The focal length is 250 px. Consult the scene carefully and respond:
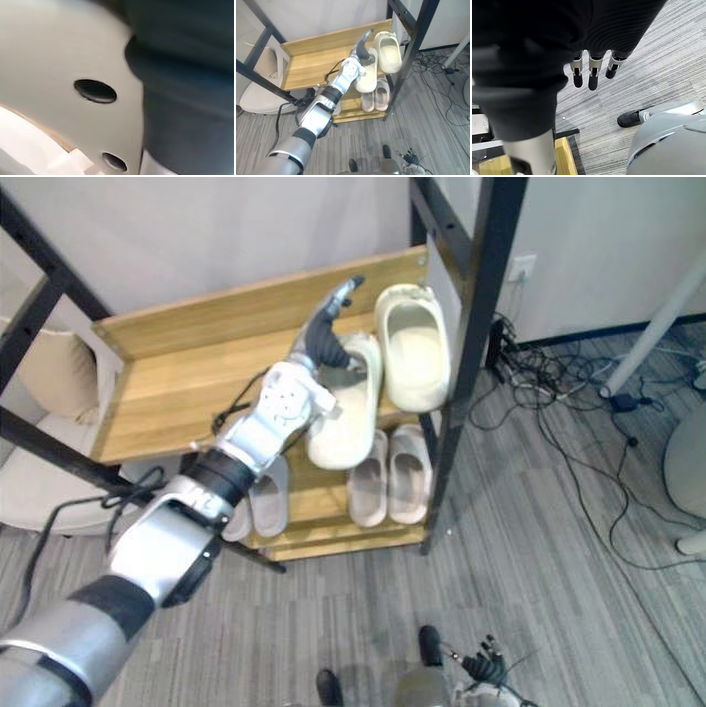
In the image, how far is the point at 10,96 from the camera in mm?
97

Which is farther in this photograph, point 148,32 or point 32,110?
point 32,110

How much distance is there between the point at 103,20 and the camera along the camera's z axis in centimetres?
6.5

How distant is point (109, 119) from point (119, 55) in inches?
1.13

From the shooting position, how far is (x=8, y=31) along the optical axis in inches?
2.85

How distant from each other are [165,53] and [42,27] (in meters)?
0.035

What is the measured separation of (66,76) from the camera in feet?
0.262

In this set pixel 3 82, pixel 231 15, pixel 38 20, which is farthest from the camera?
pixel 3 82

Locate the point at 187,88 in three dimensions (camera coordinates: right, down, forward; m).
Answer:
(0.015, 0.000, 0.054)

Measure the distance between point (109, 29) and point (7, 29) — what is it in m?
0.030

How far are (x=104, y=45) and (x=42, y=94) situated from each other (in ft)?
0.114

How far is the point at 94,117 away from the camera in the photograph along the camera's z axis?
0.296ft

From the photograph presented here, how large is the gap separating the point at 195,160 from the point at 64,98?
0.162ft

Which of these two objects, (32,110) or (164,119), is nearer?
(164,119)

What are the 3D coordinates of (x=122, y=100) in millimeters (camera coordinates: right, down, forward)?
(1, 4, 79)

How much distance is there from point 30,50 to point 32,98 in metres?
0.023

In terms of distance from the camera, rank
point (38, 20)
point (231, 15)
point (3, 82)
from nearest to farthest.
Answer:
point (231, 15)
point (38, 20)
point (3, 82)

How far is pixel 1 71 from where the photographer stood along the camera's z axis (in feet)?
0.283

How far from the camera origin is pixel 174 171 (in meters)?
0.065

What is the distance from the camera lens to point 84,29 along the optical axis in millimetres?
67

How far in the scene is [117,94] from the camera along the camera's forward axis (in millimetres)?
78

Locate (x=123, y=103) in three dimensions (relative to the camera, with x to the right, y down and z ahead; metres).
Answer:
(0.002, 0.005, 0.080)
